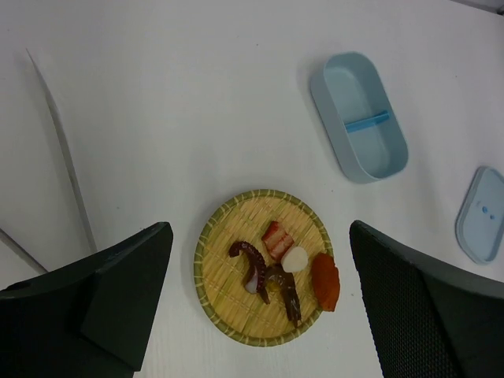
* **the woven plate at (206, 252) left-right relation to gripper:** Left.
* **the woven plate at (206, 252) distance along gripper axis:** 8.3 centimeters.
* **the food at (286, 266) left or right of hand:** Right.
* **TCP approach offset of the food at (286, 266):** 8.1 centimeters.
